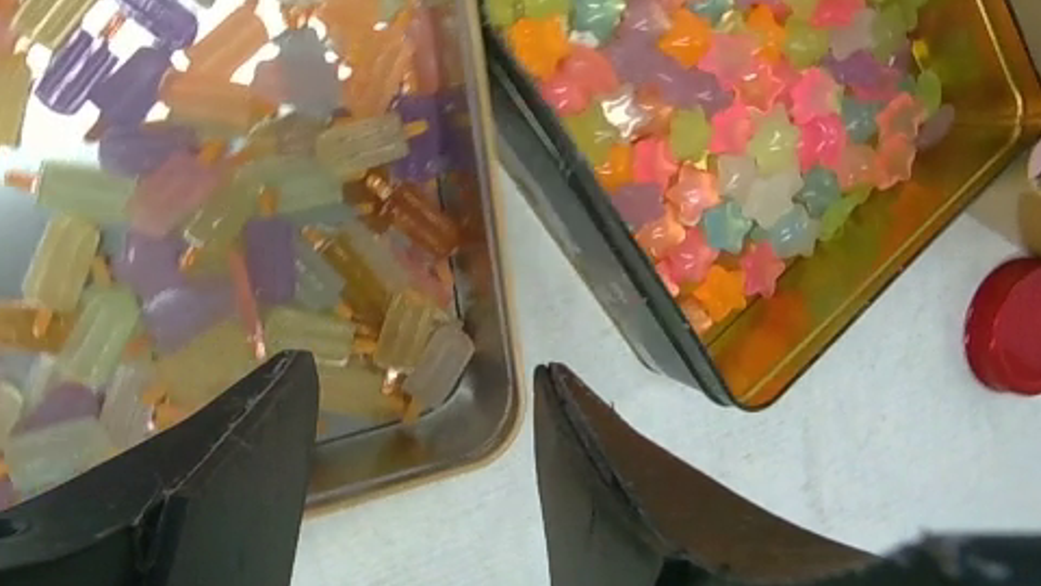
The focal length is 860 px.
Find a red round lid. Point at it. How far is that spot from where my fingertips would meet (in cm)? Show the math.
Where the fingertips would meet: pixel (422, 381), depth ≈ 14.9 cm
Red round lid: pixel (1026, 317), depth ≈ 38.4 cm
Ahead = object depth - fingertip depth = 38.4 - 14.9 = 23.5 cm
Right of the fingertips ≈ 26.7 cm
Down from the fingertips ≈ -0.1 cm
Distance = √(ahead² + right² + down²) = √(23.5² + 26.7² + (-0.1)²) = 35.6 cm
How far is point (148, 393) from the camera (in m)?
0.250
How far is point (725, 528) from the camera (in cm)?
7.7
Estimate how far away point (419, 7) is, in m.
0.257
